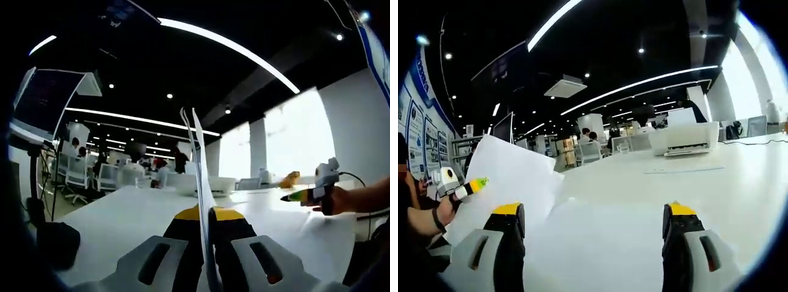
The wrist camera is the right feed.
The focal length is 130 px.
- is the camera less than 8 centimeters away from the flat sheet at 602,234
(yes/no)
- no
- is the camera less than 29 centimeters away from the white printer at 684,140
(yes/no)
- no
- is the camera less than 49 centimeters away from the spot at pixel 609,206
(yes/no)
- yes
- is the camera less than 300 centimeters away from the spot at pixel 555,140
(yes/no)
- no
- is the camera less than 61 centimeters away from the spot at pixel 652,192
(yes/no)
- yes
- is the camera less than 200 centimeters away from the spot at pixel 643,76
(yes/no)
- no
